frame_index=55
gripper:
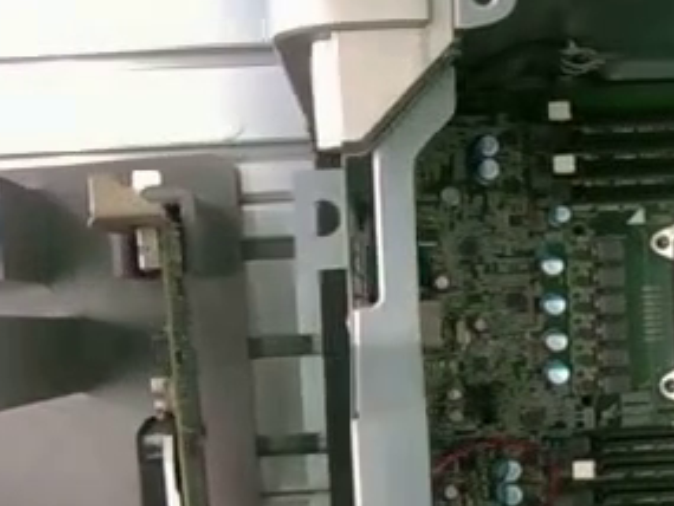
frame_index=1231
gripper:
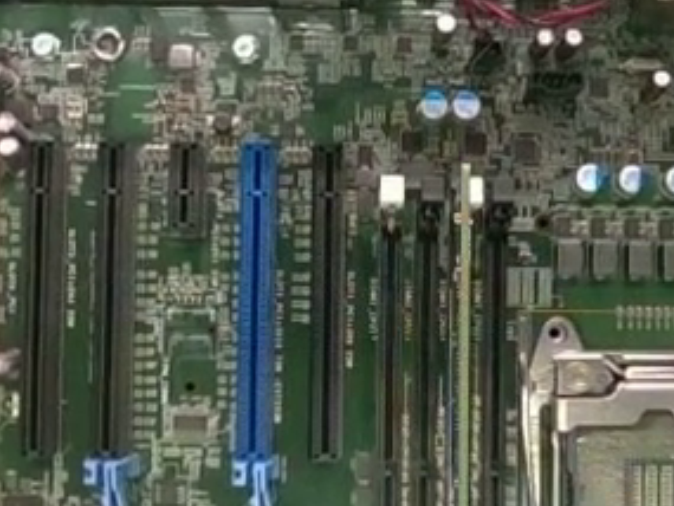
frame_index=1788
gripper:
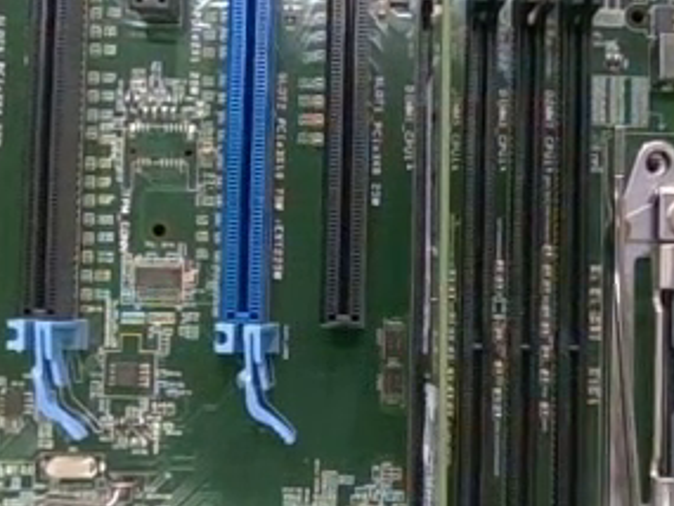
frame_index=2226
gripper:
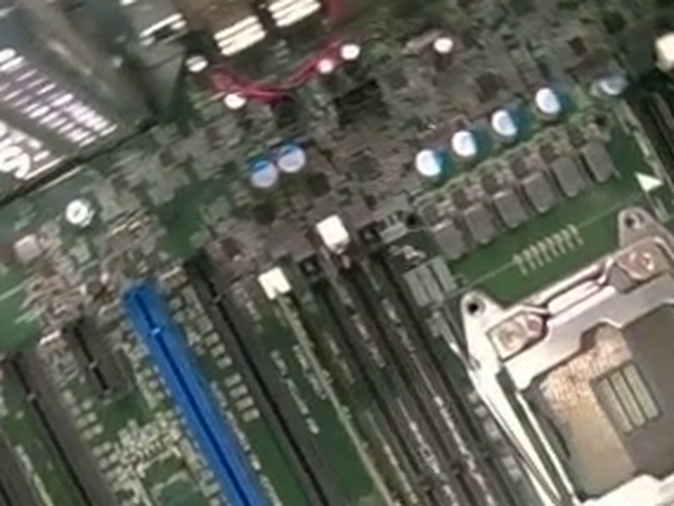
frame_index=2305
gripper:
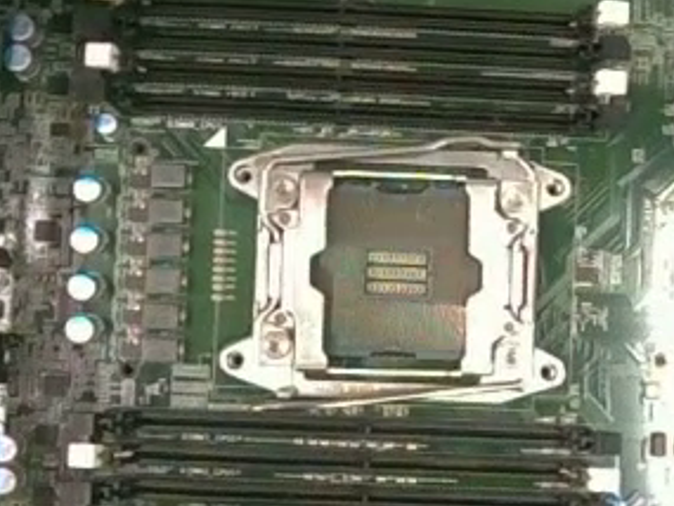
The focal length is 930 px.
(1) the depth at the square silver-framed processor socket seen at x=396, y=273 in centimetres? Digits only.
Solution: 28
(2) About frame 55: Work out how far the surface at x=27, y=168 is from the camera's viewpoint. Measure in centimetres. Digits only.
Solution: 39
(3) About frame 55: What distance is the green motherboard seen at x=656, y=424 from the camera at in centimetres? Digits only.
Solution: 35
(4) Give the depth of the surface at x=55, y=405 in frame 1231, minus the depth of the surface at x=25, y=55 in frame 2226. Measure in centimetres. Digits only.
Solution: 7
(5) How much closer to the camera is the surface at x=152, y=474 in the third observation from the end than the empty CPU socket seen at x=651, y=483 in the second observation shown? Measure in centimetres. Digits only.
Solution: 6
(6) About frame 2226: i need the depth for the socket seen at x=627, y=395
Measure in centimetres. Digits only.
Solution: 28
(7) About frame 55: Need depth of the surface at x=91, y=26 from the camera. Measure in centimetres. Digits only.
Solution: 40
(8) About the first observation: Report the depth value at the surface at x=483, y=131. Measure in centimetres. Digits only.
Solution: 36
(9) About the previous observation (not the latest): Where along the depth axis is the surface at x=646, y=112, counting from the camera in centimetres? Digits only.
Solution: 29
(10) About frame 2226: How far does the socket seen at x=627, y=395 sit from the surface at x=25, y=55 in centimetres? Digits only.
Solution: 19
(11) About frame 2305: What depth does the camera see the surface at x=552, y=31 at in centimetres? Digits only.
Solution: 28
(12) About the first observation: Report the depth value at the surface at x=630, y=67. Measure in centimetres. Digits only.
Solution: 34
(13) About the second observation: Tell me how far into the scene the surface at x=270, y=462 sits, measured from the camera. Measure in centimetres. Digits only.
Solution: 27
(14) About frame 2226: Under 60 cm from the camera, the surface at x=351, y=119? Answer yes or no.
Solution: Yes.
